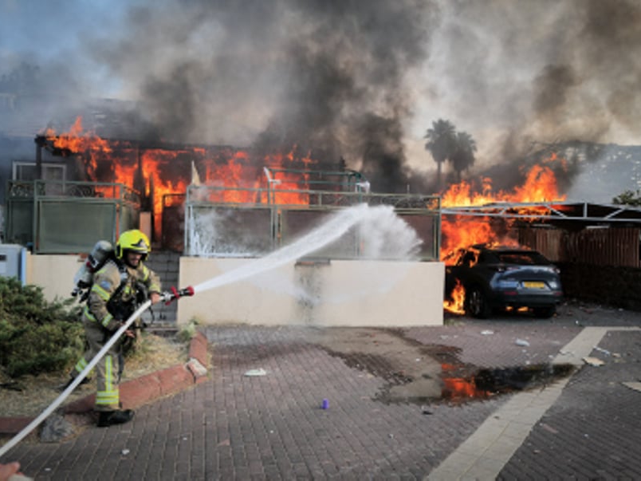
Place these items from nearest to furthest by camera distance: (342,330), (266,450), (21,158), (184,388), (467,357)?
(266,450), (184,388), (467,357), (342,330), (21,158)

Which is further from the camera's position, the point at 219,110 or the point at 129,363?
the point at 219,110

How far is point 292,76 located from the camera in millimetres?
16423

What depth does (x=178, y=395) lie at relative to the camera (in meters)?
5.19

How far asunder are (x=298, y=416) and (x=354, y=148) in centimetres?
1429

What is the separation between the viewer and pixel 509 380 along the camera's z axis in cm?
602

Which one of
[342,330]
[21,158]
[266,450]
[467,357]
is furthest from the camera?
[21,158]

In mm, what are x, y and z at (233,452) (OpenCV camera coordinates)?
(-677, 1648, 3828)

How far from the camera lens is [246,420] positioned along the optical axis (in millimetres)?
4516

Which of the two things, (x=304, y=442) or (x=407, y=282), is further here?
(x=407, y=282)

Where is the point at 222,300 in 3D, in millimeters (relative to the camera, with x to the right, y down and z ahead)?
(-1747, 1062, 8757)

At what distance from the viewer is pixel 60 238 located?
897 cm

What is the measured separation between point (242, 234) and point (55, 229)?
337cm

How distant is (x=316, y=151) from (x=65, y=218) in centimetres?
896

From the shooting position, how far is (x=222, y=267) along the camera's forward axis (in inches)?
344

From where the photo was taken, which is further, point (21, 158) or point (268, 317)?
point (21, 158)

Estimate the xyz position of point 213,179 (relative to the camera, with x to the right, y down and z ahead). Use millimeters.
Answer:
(-3261, -1870, 15009)

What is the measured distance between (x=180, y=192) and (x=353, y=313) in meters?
7.72

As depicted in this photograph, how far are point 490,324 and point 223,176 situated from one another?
29.7 feet

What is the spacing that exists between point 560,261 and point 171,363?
1293 cm

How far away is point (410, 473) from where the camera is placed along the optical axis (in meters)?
3.57

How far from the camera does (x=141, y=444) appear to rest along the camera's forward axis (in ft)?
13.0

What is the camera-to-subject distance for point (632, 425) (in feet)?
15.0
